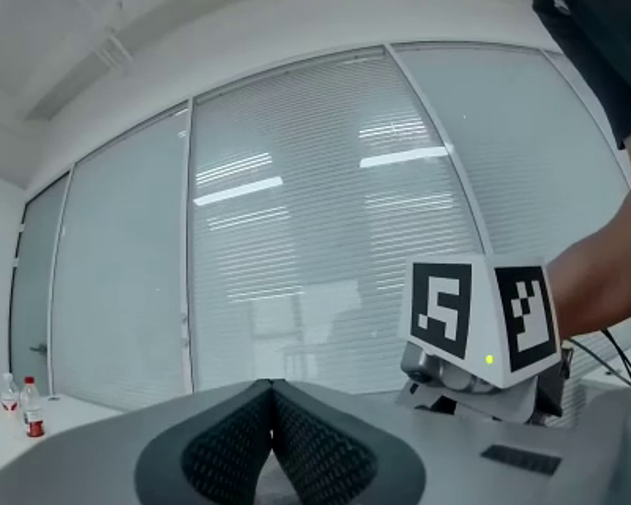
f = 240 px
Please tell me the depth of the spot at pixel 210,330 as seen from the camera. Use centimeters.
81.0 cm from the camera.
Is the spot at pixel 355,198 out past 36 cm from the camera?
yes
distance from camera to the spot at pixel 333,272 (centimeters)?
Estimated at 81.9 cm.
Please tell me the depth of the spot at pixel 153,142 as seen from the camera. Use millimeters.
It's 1094 mm away.
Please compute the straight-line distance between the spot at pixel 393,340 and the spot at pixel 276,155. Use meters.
Somewhere around 0.834 m.
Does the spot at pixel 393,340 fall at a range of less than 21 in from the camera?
no
